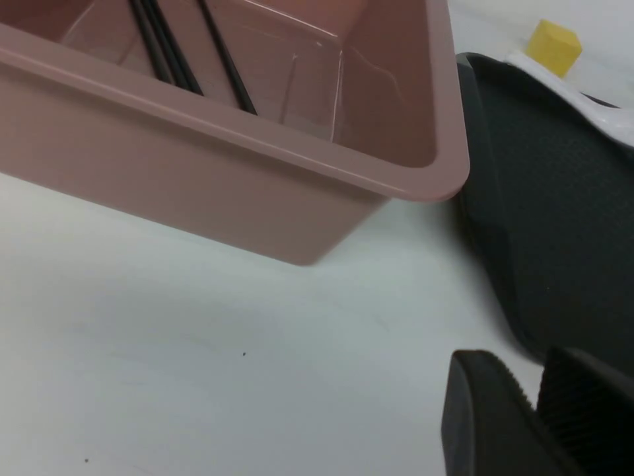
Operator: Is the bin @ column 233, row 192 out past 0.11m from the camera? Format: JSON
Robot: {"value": true}
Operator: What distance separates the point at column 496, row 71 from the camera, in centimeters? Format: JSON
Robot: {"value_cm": 50.5}
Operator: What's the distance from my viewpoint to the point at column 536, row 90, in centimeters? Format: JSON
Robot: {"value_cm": 51.1}
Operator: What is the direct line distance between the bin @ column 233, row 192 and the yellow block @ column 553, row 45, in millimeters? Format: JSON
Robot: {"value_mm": 402}
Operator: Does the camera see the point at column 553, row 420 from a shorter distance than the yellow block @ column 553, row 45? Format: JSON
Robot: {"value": true}
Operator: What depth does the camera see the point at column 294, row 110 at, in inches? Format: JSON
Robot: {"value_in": 14.8}
